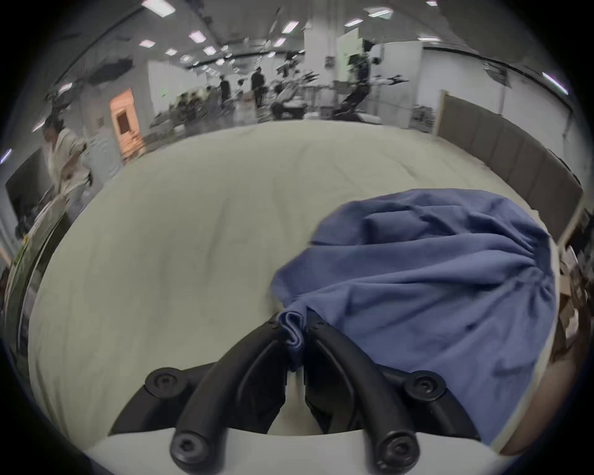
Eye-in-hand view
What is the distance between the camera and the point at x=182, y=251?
about 16.6 centimetres

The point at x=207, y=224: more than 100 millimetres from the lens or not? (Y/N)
Y

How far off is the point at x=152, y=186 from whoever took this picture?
about 29.6 centimetres

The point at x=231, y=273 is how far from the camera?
about 14.9 centimetres

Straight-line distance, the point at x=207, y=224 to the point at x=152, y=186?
about 25.9 centimetres

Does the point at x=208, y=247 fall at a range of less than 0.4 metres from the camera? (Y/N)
Y

